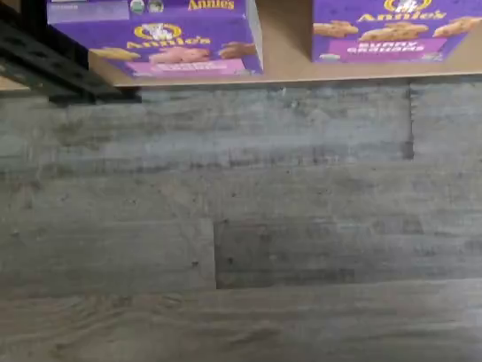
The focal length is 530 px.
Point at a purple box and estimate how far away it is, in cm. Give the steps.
Position in the image: (369, 19)
Endpoints: (314, 19), (480, 19)
Apparent size = 480 - 314 = 166 px
True size ≈ 13.4 cm
Depth = focal length · true size / apparent size = 530 · 13.4 / 166 = 42.8 cm
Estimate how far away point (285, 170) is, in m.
0.634
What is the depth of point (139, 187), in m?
0.640
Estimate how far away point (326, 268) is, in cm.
62.9
